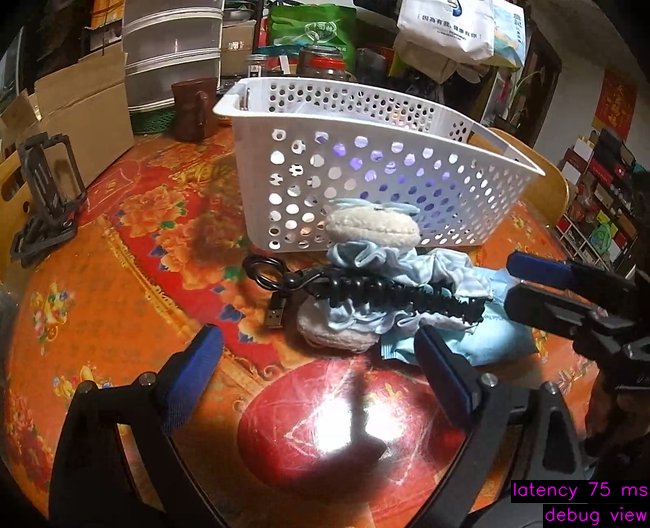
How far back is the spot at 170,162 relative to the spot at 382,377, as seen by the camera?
Looks like 161 mm.

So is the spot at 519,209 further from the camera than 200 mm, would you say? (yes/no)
yes

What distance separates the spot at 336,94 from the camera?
It's roughly 280 mm from the lens.

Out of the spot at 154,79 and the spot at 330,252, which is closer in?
Going with the spot at 330,252.

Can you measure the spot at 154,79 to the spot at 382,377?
About 600 mm apart.

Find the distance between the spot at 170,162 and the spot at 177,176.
~56 mm

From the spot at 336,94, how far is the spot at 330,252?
Estimated: 262 mm.

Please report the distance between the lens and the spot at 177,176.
The depth is 288 mm.

